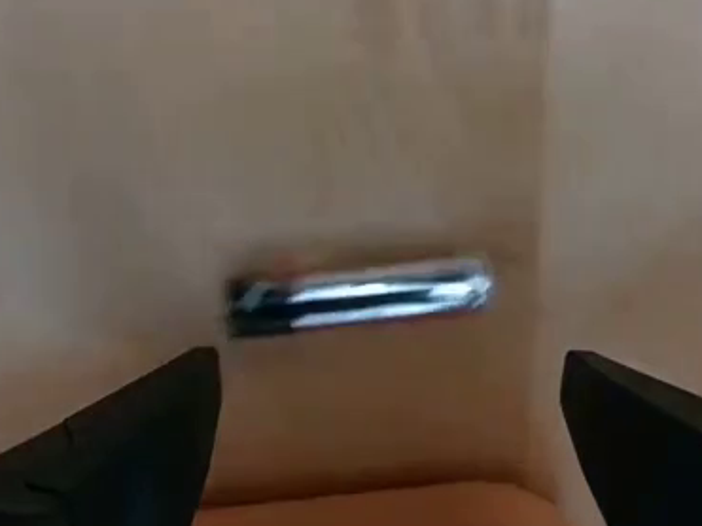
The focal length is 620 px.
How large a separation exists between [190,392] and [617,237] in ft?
0.243

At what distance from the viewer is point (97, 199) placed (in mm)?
92

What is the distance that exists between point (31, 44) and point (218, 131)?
2.7cm

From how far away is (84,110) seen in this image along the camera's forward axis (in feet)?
0.278

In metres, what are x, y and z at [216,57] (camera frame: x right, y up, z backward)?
(-0.018, 0.028, -0.083)

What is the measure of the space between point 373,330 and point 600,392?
39mm

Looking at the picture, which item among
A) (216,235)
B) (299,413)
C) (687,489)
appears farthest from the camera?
(299,413)

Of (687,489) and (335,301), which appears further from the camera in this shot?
(335,301)

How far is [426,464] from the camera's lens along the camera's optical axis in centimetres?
13.1

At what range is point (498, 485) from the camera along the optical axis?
5.11 inches

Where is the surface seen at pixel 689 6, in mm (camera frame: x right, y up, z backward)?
(47, 36, -85)

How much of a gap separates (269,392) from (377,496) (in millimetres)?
32

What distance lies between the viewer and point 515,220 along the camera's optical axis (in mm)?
101

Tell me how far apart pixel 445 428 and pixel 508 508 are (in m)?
0.020

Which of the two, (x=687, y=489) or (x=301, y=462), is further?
(x=301, y=462)

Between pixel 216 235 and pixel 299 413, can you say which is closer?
pixel 216 235

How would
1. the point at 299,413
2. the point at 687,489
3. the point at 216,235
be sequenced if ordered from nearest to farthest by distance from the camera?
1. the point at 687,489
2. the point at 216,235
3. the point at 299,413

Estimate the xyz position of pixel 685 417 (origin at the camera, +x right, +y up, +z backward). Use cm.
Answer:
(4.2, -2.0, -7.8)

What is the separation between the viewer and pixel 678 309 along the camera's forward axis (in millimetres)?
115

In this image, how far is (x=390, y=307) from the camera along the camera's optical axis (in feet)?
0.352

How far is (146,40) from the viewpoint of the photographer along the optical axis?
0.081m

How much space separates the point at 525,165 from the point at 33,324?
3.37 inches

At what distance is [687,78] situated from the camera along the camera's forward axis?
91 mm
